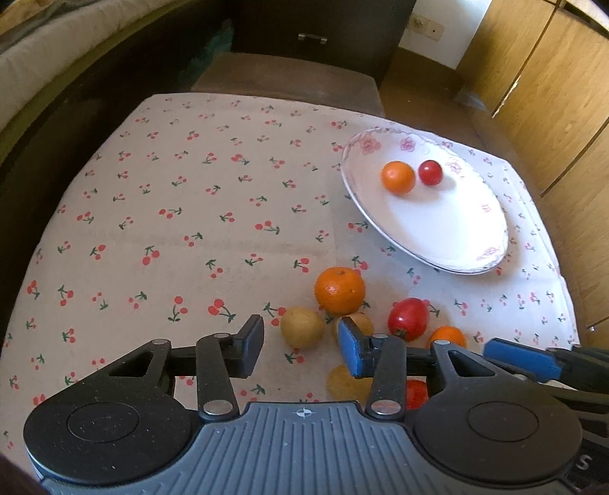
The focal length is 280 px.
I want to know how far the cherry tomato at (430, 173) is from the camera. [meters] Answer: 0.275 m
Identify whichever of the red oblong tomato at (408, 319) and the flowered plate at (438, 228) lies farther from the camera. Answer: the flowered plate
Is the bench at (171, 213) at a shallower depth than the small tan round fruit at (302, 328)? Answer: no
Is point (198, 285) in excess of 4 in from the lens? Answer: yes
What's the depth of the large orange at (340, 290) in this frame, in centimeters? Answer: 18.1 cm
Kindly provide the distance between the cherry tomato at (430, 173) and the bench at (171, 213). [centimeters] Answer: 25.8 cm
